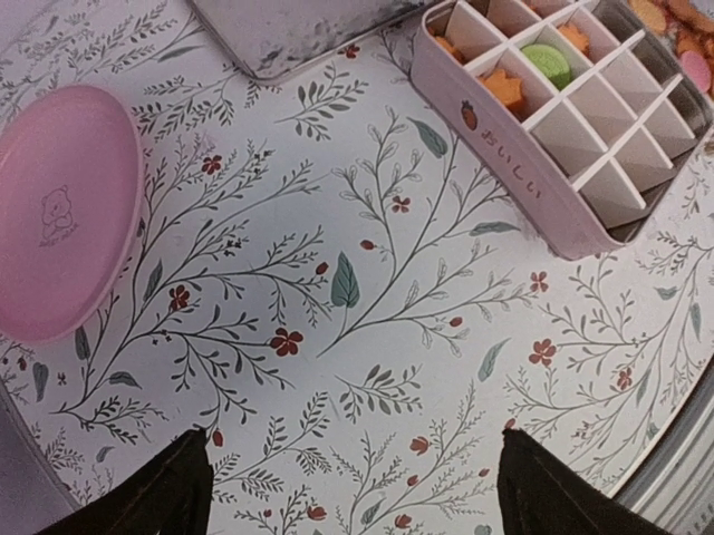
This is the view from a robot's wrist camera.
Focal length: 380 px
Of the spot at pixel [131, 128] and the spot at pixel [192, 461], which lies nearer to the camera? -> The spot at pixel [192, 461]
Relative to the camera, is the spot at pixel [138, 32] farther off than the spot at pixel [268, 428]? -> Yep
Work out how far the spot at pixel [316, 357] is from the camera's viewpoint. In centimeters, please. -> 22.2 cm
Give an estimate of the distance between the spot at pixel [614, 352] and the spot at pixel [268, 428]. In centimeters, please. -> 24.0 cm
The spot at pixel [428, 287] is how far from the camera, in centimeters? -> 22.7 cm
